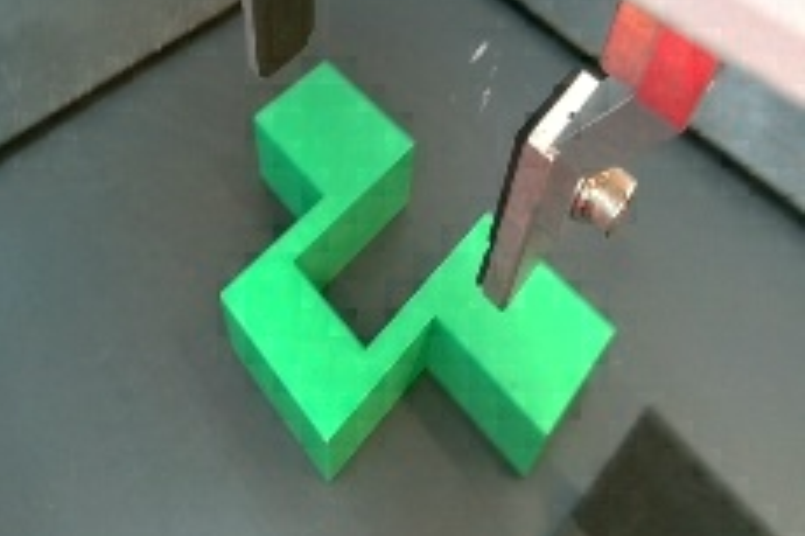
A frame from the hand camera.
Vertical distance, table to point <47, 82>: 1.6 centimetres.
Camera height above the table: 20.3 centimetres.
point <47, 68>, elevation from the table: 2.0 centimetres.
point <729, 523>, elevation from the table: 3.4 centimetres.
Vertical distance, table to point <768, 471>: 0.0 centimetres.
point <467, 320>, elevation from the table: 3.0 centimetres.
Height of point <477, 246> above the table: 3.0 centimetres.
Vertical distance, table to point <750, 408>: 0.0 centimetres.
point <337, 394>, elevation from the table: 3.0 centimetres.
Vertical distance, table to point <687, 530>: 2.7 centimetres.
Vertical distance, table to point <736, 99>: 2.1 centimetres.
